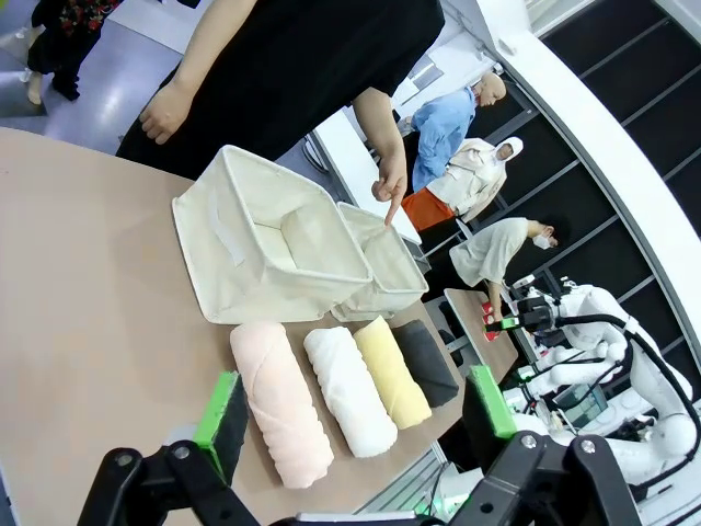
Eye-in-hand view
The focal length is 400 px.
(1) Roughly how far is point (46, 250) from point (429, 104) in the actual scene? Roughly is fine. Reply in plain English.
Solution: The 3D distance between point (46, 250) and point (429, 104) comes to 74 in.
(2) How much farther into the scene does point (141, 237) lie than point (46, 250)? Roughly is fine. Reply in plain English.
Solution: The difference in camera distance, point (141, 237) minus point (46, 250), is 5 in.
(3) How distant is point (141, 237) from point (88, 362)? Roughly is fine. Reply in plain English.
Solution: The direct distance between point (88, 362) and point (141, 237) works out to 8 in.
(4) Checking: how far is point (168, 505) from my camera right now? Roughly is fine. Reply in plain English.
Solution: Relative to the camera, point (168, 505) sits at a depth of 4 in.
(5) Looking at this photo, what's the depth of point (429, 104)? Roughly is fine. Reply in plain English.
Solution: The distance from the camera to point (429, 104) is 74 in.
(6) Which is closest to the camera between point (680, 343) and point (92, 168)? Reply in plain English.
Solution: Out of point (680, 343) and point (92, 168), closest to the camera is point (92, 168).
